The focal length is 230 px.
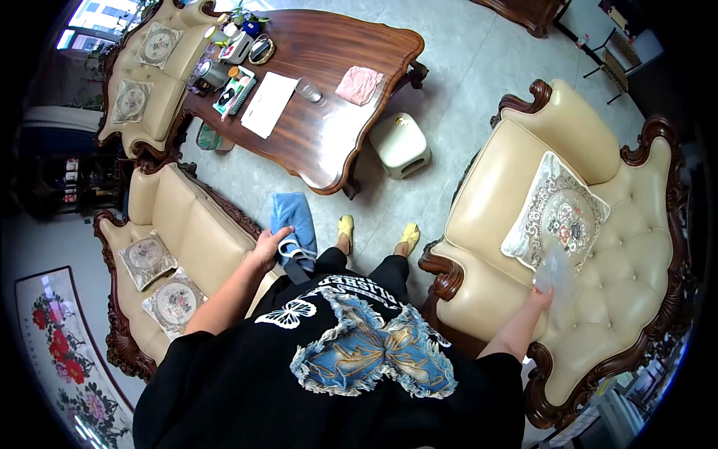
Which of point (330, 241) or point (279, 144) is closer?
point (279, 144)

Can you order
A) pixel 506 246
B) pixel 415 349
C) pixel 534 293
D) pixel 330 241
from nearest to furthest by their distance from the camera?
pixel 415 349 < pixel 534 293 < pixel 506 246 < pixel 330 241

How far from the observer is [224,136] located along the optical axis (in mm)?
1085

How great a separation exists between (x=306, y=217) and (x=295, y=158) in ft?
1.58

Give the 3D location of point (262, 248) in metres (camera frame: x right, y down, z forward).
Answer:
(-0.204, 0.060, 0.480)

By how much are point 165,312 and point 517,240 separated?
5.992 ft

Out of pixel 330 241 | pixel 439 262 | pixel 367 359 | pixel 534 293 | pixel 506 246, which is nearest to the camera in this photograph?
pixel 367 359

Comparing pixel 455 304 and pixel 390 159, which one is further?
pixel 390 159

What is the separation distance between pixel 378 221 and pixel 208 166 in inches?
62.25

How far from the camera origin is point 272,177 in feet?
5.11

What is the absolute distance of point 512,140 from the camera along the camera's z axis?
70.8cm

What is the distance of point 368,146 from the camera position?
4.022 feet

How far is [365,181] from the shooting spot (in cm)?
132.1

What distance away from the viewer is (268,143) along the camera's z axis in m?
0.98

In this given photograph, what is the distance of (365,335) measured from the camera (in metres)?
0.21

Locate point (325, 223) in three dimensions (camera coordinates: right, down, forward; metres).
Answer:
(-0.196, 0.007, 1.518)

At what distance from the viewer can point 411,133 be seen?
99.7 centimetres

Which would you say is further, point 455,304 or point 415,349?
point 455,304

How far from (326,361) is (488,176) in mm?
860

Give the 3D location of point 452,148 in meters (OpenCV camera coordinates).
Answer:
(0.576, -0.431, 1.222)

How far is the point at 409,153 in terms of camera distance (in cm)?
100.2

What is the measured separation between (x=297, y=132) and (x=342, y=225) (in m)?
0.65

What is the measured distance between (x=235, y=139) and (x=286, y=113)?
354 millimetres
